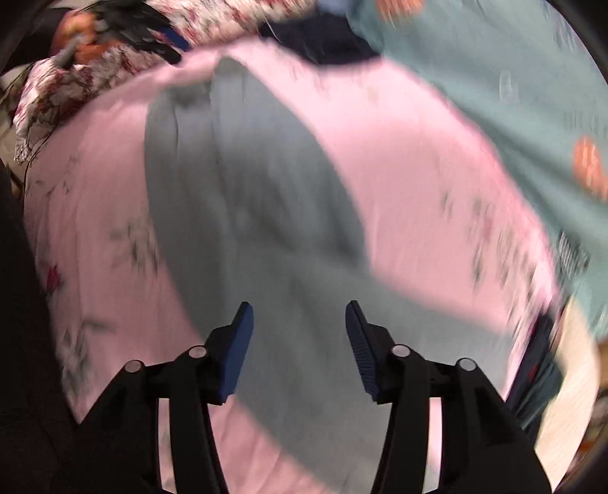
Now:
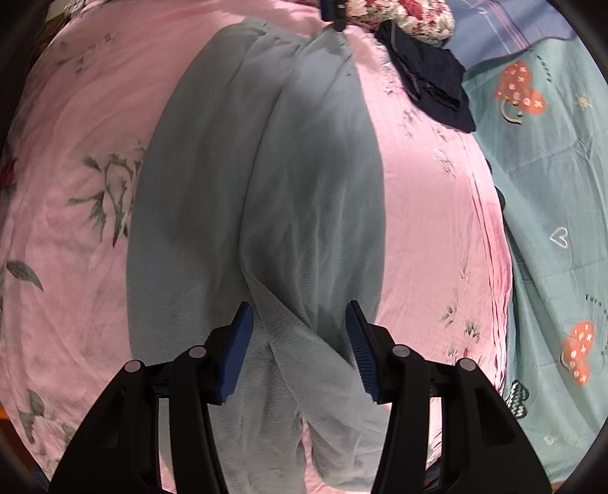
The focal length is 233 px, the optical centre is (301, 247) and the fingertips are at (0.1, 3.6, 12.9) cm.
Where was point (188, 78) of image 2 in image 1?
[149, 153]
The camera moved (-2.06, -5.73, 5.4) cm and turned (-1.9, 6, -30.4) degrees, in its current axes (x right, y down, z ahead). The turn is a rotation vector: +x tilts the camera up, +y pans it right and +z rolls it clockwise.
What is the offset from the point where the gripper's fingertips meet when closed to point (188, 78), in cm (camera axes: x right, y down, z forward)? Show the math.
Match in image 1: (149, 153)
Lens distortion: too large to triangulate
Depth ≈ 16.2 cm
Right of the camera ≈ -11.0 cm
Down from the camera ≈ -16.6 cm
Offset = (right, down, depth) - fingertips = (-11.0, -16.6, 16.2) - (0.1, 3.6, 12.9) = (-11.1, -20.2, 3.3) cm
Would the fingertips close on that exact spot? no
